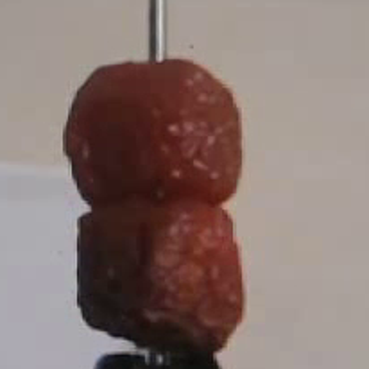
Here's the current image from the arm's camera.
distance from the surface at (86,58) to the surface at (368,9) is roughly 0.143 m
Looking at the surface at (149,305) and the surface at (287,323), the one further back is the surface at (287,323).
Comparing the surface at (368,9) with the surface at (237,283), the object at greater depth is the surface at (368,9).
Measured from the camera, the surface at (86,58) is 0.450 m away.
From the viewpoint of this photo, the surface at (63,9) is 0.486 m away.
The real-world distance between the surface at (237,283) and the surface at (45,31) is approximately 0.384 m.
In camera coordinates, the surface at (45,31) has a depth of 0.475 m.
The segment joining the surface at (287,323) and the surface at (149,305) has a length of 0.222 m.
